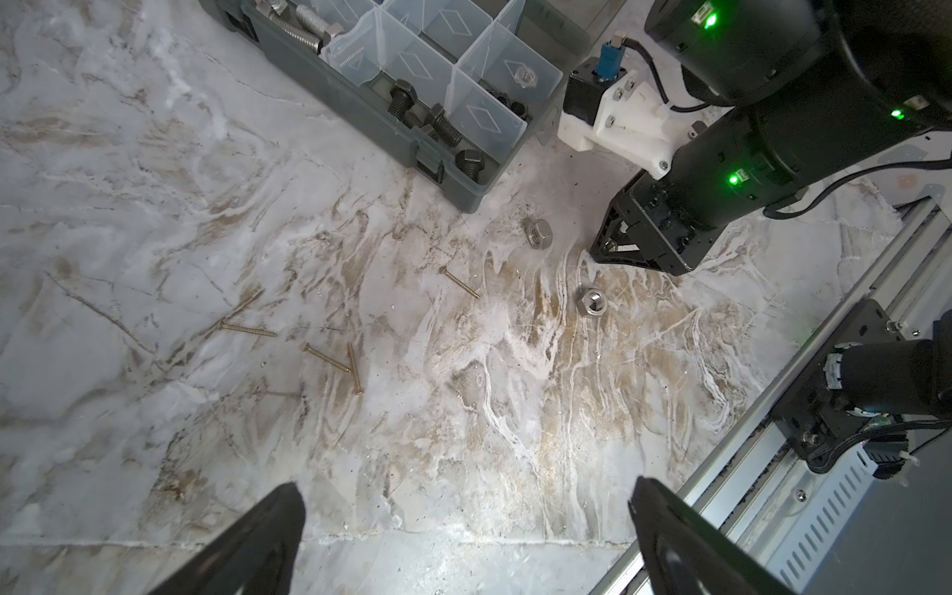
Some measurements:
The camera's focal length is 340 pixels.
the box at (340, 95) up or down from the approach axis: Up.
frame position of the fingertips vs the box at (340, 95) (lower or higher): Lower.
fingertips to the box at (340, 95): 29.8 centimeters.
